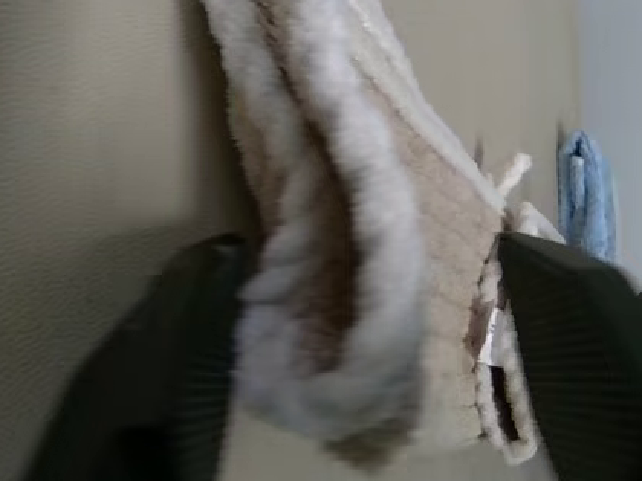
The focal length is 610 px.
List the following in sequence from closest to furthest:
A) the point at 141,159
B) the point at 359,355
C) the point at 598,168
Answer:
1. the point at 359,355
2. the point at 141,159
3. the point at 598,168

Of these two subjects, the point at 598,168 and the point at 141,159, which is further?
the point at 598,168

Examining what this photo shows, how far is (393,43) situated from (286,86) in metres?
0.076

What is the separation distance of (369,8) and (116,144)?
81 mm

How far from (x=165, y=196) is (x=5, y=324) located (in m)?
0.036

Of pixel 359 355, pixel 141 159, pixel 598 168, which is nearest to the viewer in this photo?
pixel 359 355

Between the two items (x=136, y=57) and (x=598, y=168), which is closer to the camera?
(x=136, y=57)

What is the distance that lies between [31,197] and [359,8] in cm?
8.9

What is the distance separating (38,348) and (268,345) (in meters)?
0.034

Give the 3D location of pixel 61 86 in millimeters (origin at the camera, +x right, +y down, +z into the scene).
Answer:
(-41, -24, 92)

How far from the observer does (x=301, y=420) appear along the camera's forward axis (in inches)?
3.53

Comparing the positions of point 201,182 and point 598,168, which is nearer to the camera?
point 201,182

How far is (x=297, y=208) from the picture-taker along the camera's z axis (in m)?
0.101

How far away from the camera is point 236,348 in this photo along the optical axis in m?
0.090

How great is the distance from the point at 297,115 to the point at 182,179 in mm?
25

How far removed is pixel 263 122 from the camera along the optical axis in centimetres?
10.8

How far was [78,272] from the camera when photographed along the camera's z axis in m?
0.095

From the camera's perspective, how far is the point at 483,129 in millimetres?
336

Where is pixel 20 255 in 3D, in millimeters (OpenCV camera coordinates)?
(-43, 2, 87)

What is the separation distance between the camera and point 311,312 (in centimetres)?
9.1

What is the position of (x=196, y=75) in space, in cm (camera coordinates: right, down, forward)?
(-2.4, -3.2, 11.6)

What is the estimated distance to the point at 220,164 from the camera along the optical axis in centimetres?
12.2

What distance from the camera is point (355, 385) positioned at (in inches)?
3.30
